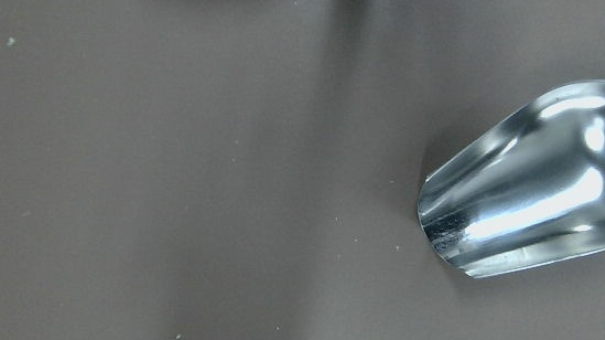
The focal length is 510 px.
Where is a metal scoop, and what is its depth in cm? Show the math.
Position in the image: (565, 181)
Edges: (529, 103), (565, 258)
Span in pixels = √((565 - 529)² + (258 - 103)²) = 159 px
True span ≈ 9.4 cm
Depth = focal length × true span / span in pixels = 510 × 9.4 / 159 = 30.2 cm
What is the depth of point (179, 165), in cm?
33.8
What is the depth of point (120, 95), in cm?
34.2
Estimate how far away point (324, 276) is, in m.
0.330
